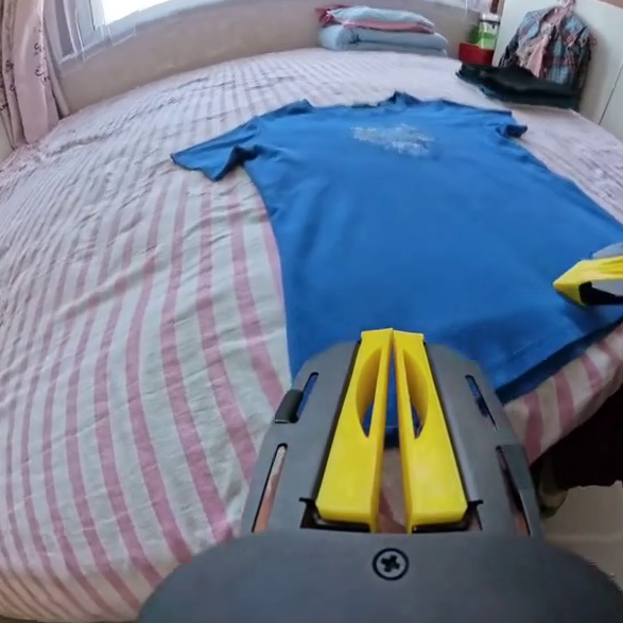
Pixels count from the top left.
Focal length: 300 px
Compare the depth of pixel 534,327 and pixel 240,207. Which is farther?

pixel 240,207

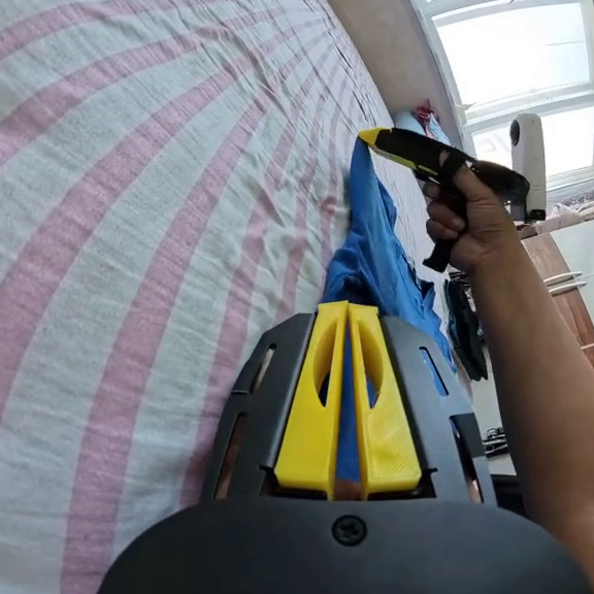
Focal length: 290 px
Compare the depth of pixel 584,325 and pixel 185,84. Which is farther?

pixel 584,325

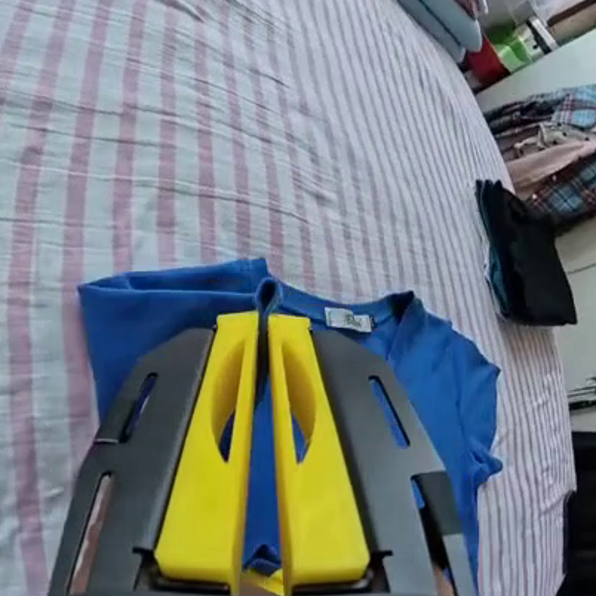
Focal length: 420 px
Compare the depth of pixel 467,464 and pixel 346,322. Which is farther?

pixel 467,464

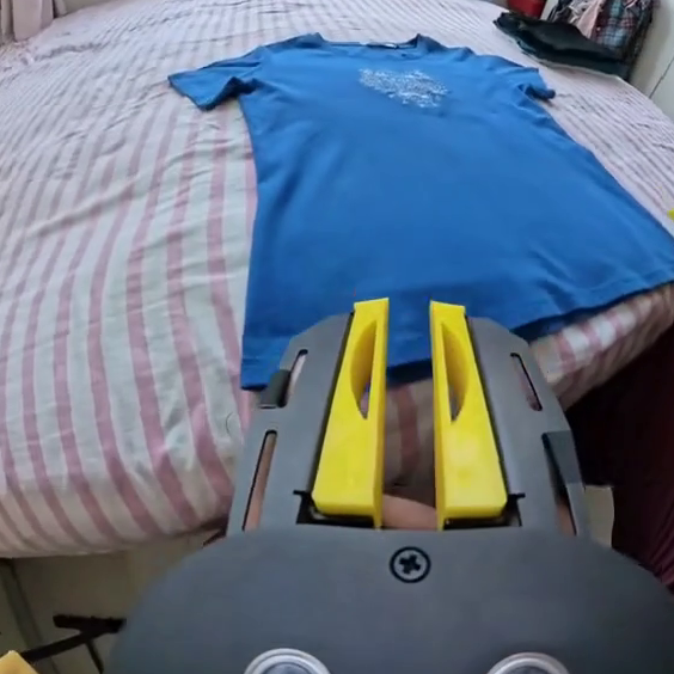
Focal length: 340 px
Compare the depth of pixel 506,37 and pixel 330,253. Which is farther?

pixel 506,37

